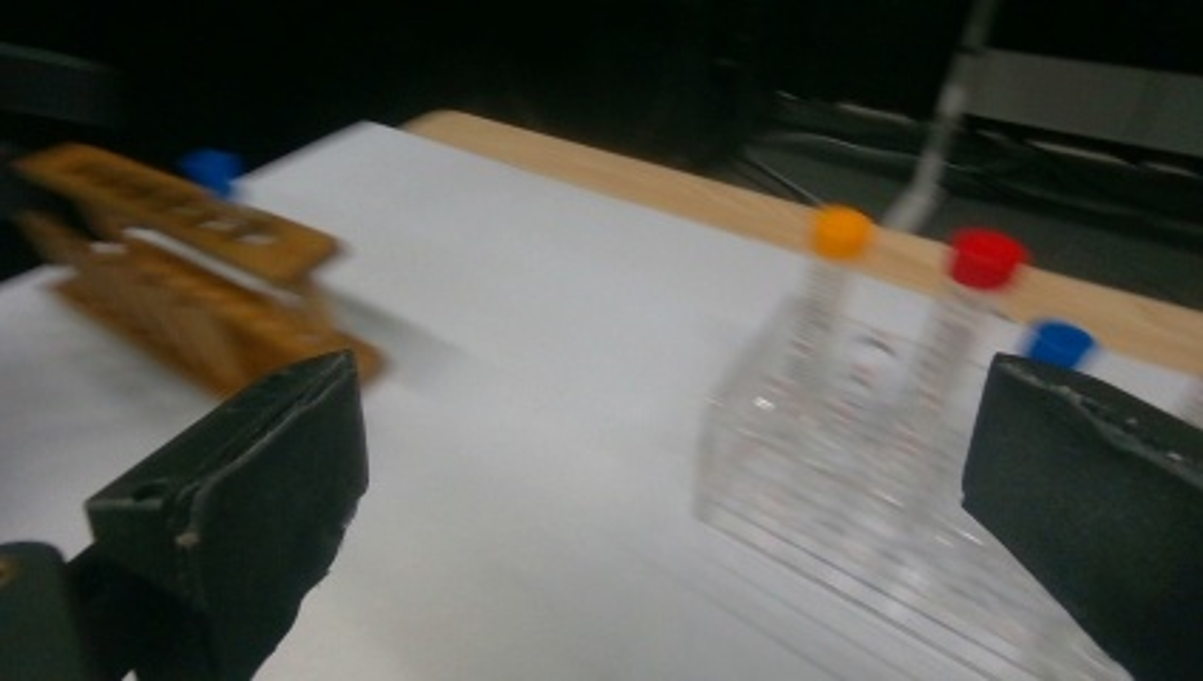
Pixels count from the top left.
Not the length, the width: how wide is the orange cap in millimeters?
roughly 20 mm
